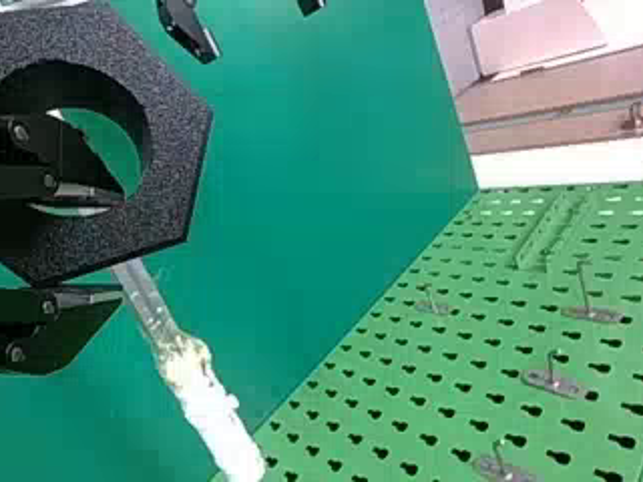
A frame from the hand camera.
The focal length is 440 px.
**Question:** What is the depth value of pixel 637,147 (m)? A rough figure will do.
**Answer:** 1.29 m from the camera.

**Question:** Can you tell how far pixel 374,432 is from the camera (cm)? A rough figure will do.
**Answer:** The depth is 65 cm.

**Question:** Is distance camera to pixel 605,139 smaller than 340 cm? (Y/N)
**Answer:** Y

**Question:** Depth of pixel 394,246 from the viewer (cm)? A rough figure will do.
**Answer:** About 97 cm.

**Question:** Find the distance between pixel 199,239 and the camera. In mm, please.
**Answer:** 667 mm, roughly.

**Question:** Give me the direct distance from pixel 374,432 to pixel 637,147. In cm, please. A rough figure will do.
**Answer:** Approximately 119 cm.

